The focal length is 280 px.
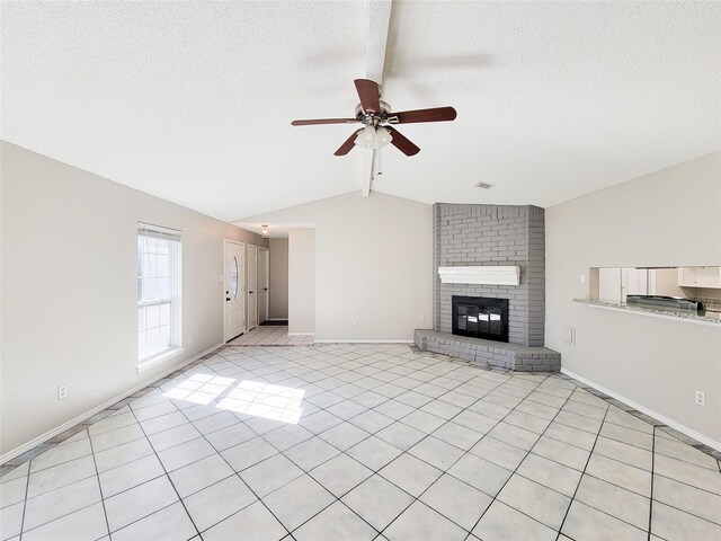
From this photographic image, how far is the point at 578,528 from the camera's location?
61.1 inches

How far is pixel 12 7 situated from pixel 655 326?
4.96m

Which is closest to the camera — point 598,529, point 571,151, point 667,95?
point 598,529

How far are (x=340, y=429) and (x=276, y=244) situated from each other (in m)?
6.27

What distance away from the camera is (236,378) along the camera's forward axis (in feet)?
12.2

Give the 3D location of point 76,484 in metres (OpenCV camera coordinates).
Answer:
(-1.86, 1.40, 1.86)

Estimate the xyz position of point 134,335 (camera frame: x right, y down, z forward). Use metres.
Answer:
(-2.59, 0.74, 3.26)

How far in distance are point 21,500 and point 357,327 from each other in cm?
432

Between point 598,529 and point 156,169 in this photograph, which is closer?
point 598,529

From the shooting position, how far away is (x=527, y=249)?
172 inches

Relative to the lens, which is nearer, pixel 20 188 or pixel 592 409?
pixel 20 188

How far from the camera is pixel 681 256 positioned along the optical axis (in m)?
2.51

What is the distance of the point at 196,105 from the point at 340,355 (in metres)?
3.82

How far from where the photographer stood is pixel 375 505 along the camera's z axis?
5.59ft

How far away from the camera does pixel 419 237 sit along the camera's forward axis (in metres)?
5.50

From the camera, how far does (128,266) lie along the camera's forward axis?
125 inches

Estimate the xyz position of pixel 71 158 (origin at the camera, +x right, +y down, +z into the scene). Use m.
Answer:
(-2.48, -0.96, 2.44)

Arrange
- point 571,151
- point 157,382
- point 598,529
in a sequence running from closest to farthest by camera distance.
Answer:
point 598,529, point 571,151, point 157,382

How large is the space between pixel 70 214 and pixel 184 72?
1797 mm

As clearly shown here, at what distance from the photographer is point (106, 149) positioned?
243cm

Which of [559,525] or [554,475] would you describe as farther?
[554,475]

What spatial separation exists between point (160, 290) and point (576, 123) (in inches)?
194

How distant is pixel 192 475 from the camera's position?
6.42 feet
